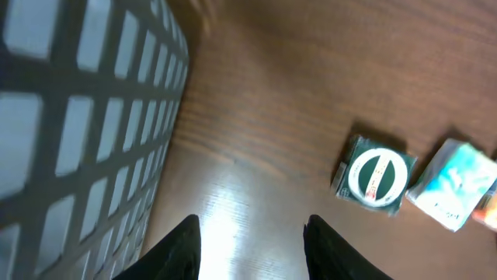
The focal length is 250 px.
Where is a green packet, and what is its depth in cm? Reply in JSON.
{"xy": [371, 178], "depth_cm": 24.5}
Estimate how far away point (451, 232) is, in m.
0.28
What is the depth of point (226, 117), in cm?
26.9
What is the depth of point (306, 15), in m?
0.26
